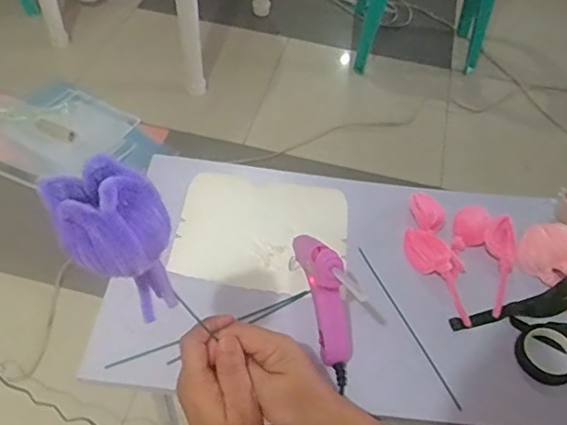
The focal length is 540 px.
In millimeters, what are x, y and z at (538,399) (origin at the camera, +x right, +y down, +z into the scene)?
(230, 169, 483)

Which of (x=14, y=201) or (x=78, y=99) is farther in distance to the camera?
(x=78, y=99)

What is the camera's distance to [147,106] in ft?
5.846

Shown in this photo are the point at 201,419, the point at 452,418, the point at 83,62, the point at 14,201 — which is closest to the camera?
the point at 201,419

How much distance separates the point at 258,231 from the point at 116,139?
1.089 meters

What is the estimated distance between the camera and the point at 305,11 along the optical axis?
7.123 ft

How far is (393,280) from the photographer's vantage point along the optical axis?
0.557 meters

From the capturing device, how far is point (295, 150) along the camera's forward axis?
1589 mm

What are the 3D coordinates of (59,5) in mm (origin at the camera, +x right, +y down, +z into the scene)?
(-723, -668, 1775)

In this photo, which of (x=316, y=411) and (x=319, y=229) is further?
(x=319, y=229)

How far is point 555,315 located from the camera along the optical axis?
52.8 cm

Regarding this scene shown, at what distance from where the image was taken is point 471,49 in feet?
5.991

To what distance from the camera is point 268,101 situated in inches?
67.70

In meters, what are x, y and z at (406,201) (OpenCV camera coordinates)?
(0.139, -0.012, 0.611)

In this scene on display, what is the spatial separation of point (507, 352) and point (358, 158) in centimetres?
111.0

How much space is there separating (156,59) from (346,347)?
154.1 cm

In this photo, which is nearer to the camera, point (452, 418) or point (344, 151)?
point (452, 418)

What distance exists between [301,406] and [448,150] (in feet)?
4.394

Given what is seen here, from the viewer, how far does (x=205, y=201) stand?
1.971 ft

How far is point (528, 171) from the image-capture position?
159.7 cm

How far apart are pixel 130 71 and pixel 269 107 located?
49.8 cm

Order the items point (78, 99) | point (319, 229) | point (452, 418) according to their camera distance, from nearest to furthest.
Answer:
point (452, 418) → point (319, 229) → point (78, 99)

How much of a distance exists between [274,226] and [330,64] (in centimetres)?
135.0
